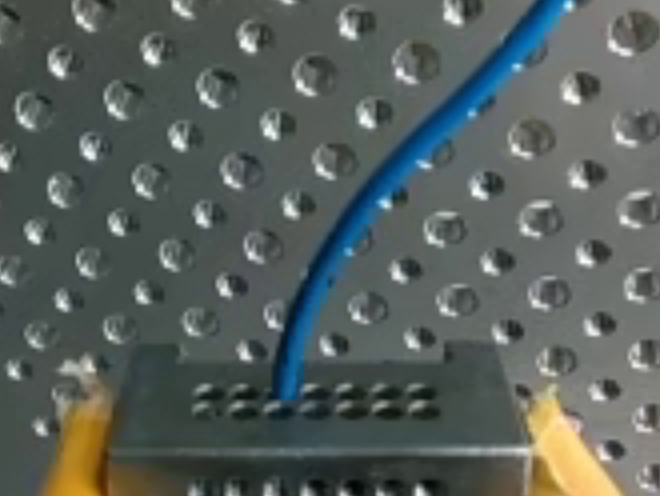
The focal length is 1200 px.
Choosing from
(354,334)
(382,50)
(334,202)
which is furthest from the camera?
(354,334)

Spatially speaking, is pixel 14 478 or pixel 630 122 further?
pixel 14 478

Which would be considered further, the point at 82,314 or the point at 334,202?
the point at 82,314

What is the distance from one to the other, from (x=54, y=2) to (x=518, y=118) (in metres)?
0.10

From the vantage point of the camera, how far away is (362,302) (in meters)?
0.28

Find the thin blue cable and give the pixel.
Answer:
[482,86]

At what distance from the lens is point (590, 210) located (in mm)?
254

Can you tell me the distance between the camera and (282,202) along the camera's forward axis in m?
0.26

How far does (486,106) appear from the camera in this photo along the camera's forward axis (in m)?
0.24

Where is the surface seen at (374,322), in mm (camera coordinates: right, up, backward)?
(10, -17, -279)

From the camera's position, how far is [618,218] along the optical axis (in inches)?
10.02

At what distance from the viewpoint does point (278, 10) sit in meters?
0.23

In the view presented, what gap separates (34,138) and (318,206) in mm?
63

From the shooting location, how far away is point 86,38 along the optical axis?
241 mm

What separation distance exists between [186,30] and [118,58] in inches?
0.63

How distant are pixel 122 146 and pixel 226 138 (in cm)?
2.3

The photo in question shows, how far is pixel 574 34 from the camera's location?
230 millimetres

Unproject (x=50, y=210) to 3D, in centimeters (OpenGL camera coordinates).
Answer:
(-6.3, 0.9, -26.8)
